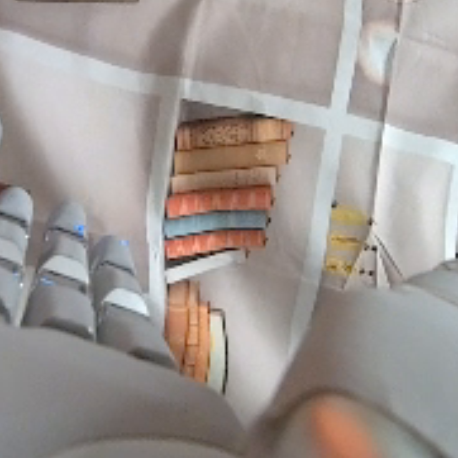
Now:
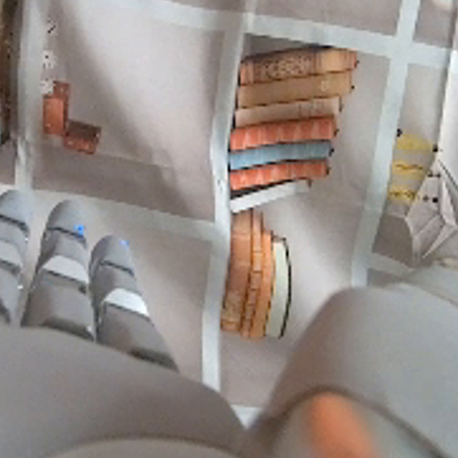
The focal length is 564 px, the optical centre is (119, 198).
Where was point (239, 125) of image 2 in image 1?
[175, 191]
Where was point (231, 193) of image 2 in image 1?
[166, 262]
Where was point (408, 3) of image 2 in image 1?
[342, 76]
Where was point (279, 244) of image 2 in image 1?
[216, 315]
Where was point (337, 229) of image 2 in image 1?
[275, 300]
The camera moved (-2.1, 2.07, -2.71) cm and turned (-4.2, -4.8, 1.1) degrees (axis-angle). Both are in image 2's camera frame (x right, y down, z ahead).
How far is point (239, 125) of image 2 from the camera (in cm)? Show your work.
Match in image 1: (175, 191)
Lens distortion: small, but non-square pixels can throw off triangulation
Estimated depth ≈ 55.8 cm
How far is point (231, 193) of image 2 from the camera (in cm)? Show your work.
Match in image 1: (166, 262)
Lens distortion: small, but non-square pixels can throw off triangulation
Estimated depth ≈ 55.8 cm
